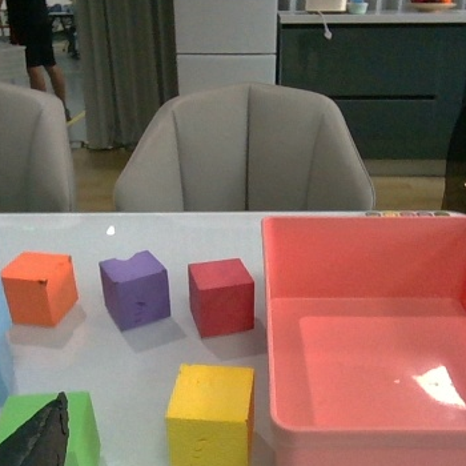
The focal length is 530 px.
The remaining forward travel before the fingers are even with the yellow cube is 21.8 cm.
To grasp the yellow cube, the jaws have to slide left.
